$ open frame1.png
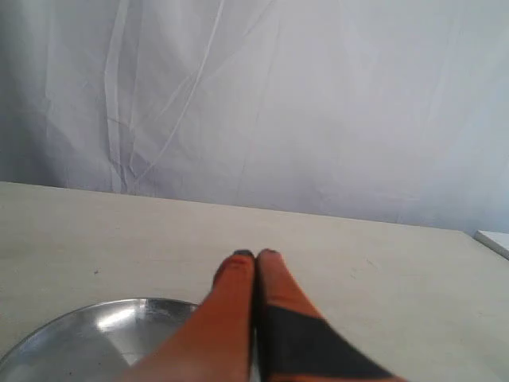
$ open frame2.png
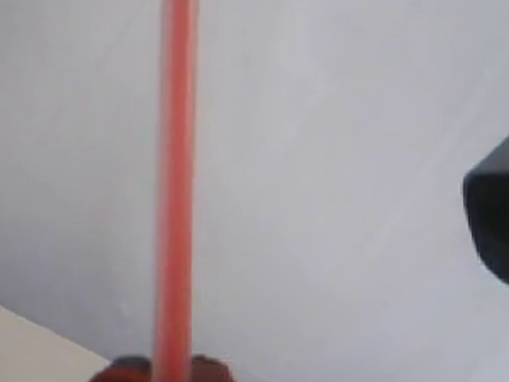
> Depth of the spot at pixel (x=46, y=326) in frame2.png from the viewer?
about 0.761 m
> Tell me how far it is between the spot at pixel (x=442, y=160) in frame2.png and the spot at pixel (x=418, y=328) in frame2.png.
about 0.191 m
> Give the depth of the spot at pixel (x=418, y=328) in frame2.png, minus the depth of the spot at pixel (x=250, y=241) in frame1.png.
0.357 m
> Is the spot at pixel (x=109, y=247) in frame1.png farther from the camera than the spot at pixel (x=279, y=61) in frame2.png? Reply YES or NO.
NO
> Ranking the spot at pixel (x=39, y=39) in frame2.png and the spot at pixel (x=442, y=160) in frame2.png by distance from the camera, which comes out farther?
the spot at pixel (x=442, y=160) in frame2.png
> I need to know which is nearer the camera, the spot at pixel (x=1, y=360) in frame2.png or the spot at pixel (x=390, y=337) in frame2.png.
the spot at pixel (x=1, y=360) in frame2.png
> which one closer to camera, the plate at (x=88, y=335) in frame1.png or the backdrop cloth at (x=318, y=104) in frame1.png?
the plate
